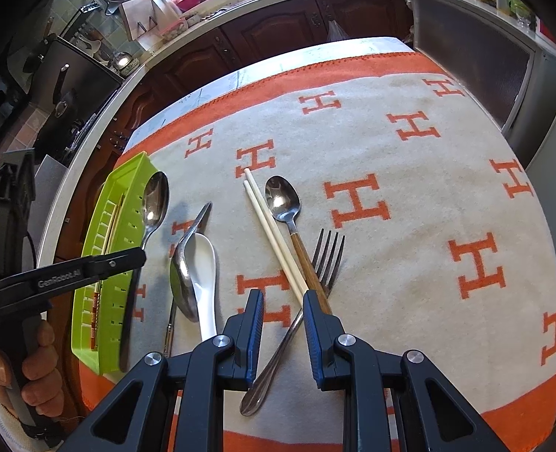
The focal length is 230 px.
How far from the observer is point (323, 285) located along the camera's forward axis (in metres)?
0.16

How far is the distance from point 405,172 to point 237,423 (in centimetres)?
25.6

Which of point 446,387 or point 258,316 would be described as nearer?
point 446,387

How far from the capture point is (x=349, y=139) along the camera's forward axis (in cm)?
20.5

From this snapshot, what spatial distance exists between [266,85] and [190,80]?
72.5cm

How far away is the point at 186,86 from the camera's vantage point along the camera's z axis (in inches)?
31.66

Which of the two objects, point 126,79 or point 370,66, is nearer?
point 370,66

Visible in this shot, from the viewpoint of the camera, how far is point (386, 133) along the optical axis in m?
0.19

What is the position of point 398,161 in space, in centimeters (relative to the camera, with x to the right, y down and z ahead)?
(10.7, -6.0, 17.7)

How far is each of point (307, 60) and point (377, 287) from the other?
1.238 ft

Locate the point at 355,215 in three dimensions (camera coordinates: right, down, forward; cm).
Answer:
(6.1, -0.9, 17.2)

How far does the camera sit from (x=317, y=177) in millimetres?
199

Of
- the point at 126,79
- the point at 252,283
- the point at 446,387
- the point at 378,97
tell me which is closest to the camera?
the point at 446,387

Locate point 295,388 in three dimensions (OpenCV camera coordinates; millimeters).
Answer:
(12, 116, 132)

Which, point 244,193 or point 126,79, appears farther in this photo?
point 126,79

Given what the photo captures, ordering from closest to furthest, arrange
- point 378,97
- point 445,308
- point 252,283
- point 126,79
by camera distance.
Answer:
point 445,308, point 252,283, point 378,97, point 126,79

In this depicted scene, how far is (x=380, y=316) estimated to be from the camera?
0.440 feet

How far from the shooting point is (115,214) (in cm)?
31.1

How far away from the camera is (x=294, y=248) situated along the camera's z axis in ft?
0.55

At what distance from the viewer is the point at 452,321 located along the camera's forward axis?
111mm

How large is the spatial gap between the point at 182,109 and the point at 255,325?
18.36 inches

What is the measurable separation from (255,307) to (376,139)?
0.617 ft

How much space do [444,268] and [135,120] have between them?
907 mm
